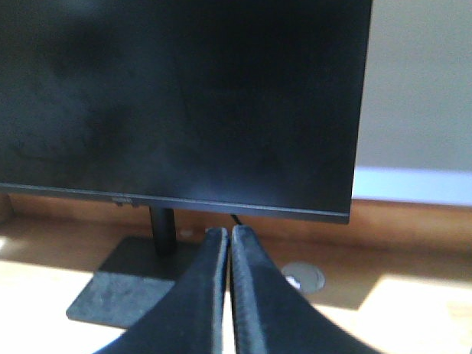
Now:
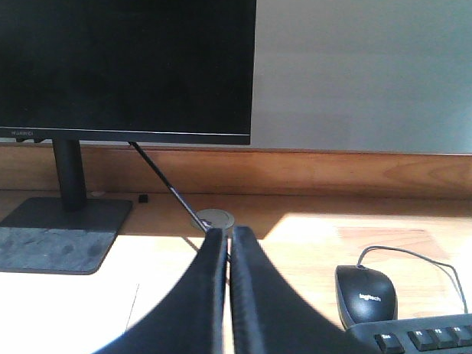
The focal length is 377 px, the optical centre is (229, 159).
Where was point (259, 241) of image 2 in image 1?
[353, 312]
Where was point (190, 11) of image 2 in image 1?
[287, 88]
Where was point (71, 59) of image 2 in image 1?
[167, 133]
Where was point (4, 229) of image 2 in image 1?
[105, 275]
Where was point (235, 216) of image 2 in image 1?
[325, 275]
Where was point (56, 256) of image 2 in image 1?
hidden
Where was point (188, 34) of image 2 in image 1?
[284, 110]
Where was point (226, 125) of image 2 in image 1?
[322, 201]
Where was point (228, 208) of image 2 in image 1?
[317, 262]
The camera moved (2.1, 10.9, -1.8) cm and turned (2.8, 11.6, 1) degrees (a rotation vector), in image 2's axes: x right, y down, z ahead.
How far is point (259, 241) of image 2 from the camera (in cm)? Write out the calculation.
Same point in image 1: (353, 312)
Lens distortion: small
Corrected for the turn = (353, 312) rotated by (-2.8, -11.6, -1) degrees = (277, 325)
Disparity in y = 325 − 241 = 84 px
Pixels from centre = 325 − 159 = 166 px
Depth = (focal length × move down − pixels from centre × move ahead) / disparity = (377 × 10.9 − 166 × (-1.8)) / 84 = (4109.3 − (-298.8)) / 84 = 4408.1 / 84 = 52.5 cm
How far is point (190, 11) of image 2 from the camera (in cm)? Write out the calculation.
Same point in image 1: (287, 88)
Lens distortion: small
Corrected for the turn = (287, 88) rotated by (-2.8, -11.6, -1) degrees = (209, 107)
Disparity in y = 107 − 11 = 96 px
Pixels from centre = 107 − 159 = -52 px
Depth = (focal length × move down − pixels from centre × move ahead) / disparity = (377 × 10.9 − (-52) × (-1.8)) / 96 = (4109.3 − 93.6) / 96 = 4015.7 / 96 = 41.8 cm
